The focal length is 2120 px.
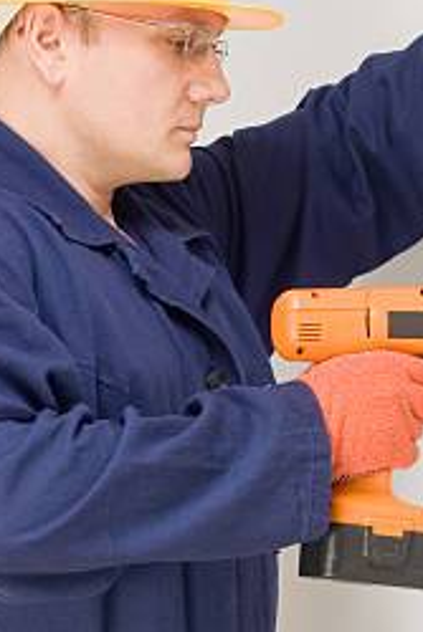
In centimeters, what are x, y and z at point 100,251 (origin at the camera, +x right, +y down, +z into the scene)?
(-9, -5, 179)

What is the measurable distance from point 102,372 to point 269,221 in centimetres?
42

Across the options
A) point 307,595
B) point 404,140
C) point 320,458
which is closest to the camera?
point 320,458

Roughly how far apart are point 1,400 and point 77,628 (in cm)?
23

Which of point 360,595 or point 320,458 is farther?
point 360,595

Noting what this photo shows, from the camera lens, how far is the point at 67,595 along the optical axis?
1627 millimetres

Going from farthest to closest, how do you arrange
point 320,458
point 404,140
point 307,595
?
1. point 307,595
2. point 404,140
3. point 320,458

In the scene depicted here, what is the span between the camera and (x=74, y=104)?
179 cm

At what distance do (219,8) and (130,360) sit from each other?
1.00 ft

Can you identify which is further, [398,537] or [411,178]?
[411,178]

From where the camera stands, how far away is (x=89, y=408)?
1687 millimetres

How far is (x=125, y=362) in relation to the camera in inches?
68.6

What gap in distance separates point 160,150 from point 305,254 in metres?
0.35

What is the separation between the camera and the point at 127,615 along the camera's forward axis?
1722 mm

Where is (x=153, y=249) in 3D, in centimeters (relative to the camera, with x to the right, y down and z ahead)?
(-5, -6, 187)

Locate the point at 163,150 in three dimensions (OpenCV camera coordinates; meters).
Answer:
(-0.04, -0.14, 1.79)

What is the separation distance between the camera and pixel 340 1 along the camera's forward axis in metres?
2.36

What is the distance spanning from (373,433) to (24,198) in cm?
36

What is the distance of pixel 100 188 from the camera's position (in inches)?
73.0

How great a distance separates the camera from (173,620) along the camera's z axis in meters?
1.74

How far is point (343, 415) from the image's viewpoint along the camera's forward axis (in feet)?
5.36

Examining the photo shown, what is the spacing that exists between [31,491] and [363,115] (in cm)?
63

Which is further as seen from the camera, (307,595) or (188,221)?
(307,595)
